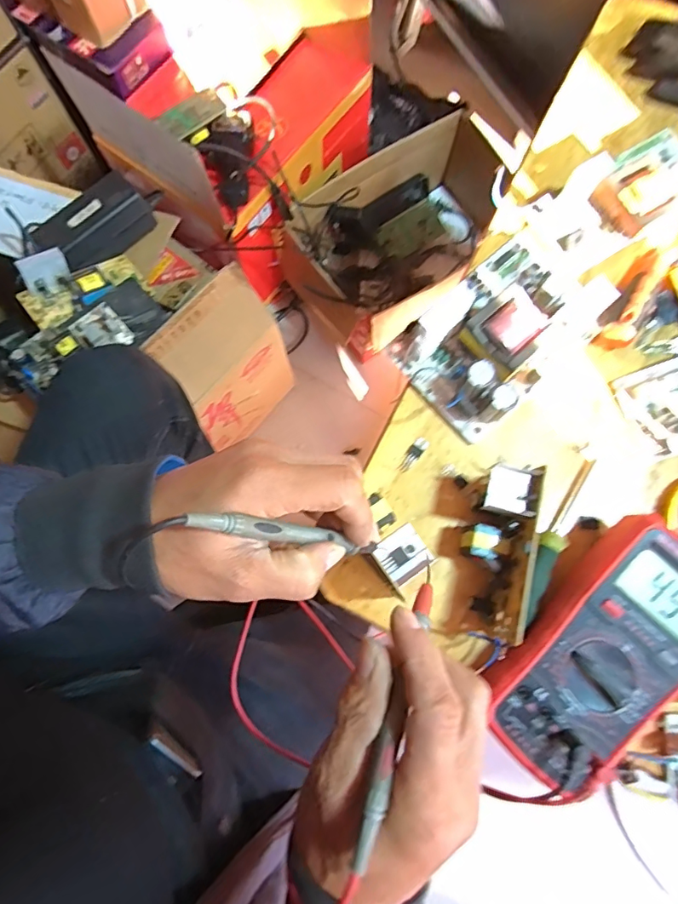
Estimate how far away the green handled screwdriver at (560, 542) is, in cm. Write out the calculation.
Opposite edges: (594, 464), (525, 612)
Actual size across the line of sight ≈ 12.2 cm
Size in pixels = √((594 − 525)² + (612 − 464)²) = 163 px
Focal length ≈ 490 px
Depth = focal length × actual size ÷ size in pixels = 490 × 12.2 ÷ 163 = 36.7 cm
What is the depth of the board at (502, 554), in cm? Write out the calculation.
Opposite edges: (502, 463), (486, 637)
Actual size across the line of sight ≈ 12.4 cm
Size in pixels = √((502 − 486)² + (637 − 463)²) = 175 px
Depth = focal length × actual size ÷ size in pixels = 490 × 12.4 ÷ 175 = 34.7 cm
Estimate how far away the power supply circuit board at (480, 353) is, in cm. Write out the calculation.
Opposite edges: (426, 403), (564, 276)
Actual size across the line of sight ≈ 14.9 cm
Size in pixels = √((564 − 426)² + (403 − 276)²) = 188 px
Depth = focal length × actual size ÷ size in pixels = 490 × 14.9 ÷ 188 = 38.8 cm
